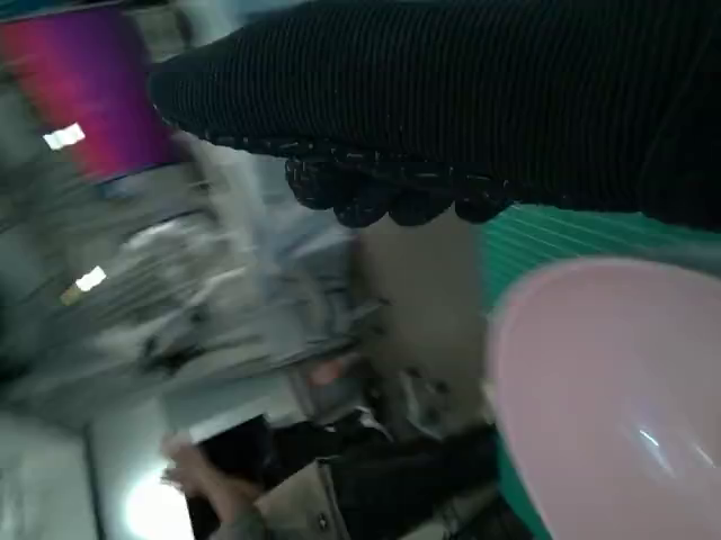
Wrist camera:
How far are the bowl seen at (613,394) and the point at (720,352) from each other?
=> Roughly 6.1 centimeters.
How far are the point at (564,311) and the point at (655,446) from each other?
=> Roughly 8.4 centimeters.
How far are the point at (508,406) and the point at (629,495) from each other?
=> Roughly 7.2 centimeters.
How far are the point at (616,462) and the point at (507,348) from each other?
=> Roughly 8.2 centimeters.
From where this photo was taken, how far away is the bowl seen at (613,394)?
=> Roughly 24.0 centimeters.
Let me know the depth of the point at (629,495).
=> Roughly 23.6 centimeters.
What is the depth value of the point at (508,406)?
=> Roughly 26.6 centimeters.
